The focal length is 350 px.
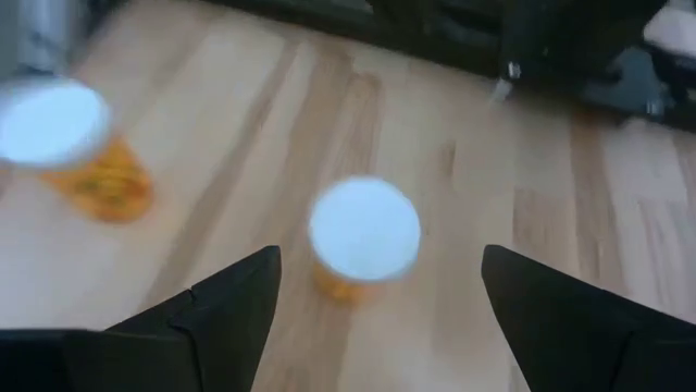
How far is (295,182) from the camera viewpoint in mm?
222

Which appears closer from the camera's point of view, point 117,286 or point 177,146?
point 117,286

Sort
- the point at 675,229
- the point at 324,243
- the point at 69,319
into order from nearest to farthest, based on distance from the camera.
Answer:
the point at 324,243
the point at 69,319
the point at 675,229

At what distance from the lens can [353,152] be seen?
0.24m

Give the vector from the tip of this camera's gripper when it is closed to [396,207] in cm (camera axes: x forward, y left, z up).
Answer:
(3.4, -0.8, 1.5)

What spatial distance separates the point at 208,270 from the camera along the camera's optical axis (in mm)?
189

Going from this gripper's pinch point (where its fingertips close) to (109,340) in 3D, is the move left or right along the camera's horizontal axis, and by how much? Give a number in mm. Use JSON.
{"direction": "left", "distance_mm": 39}

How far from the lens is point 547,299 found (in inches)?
2.93

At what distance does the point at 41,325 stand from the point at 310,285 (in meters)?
0.13

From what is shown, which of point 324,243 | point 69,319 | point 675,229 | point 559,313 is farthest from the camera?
point 675,229

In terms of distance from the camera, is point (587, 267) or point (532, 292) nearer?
point (532, 292)

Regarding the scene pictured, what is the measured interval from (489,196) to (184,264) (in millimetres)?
193

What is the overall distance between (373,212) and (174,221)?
12.5 cm

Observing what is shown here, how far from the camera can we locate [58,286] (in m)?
0.18

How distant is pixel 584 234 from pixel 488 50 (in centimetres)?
15.2

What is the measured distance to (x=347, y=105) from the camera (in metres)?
0.26

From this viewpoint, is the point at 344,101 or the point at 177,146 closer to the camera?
the point at 177,146

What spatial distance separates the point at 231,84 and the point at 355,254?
18.2 cm

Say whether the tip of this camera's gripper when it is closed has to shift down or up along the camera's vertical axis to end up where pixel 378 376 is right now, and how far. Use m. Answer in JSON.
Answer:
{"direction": "down", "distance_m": 0.071}

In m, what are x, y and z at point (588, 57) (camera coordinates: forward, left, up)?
(0.250, -0.173, 0.102)

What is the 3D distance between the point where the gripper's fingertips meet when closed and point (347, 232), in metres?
0.03

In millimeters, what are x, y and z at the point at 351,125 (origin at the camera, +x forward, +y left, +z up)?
(249, -1, 51)

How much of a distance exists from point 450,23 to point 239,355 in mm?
285

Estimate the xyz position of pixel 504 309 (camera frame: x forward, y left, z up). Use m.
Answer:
(0.092, -0.041, -0.030)

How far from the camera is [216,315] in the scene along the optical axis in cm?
6.6

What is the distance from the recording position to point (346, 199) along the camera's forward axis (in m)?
0.14

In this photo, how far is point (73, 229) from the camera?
0.19 m
